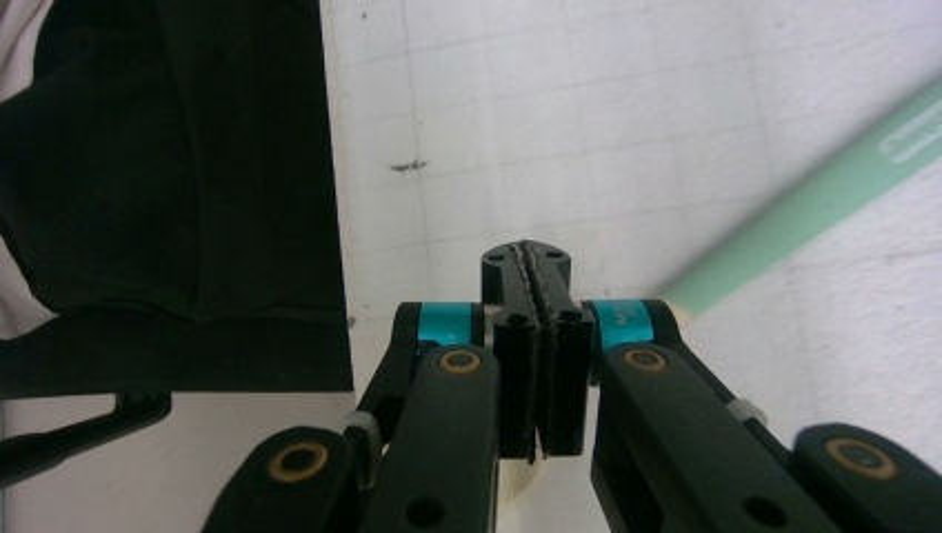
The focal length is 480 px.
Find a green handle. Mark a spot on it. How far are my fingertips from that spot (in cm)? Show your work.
Where the fingertips would meet: at (509, 293), depth ≈ 11.2 cm
Green handle: at (816, 203), depth ≈ 12.2 cm
Ahead = object depth - fingertip depth = 12.2 - 11.2 = 1.0 cm
Right of the fingertips ≈ 7.9 cm
Down from the fingertips ≈ -2.2 cm
Total distance = sqrt(ahead^2 + right^2 + down^2) = sqrt(1.0^2 + 7.9^2 + (-2.2)^2) = 8.3 cm
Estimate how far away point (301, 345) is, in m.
0.322
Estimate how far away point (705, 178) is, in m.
0.131
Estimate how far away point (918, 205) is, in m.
0.123
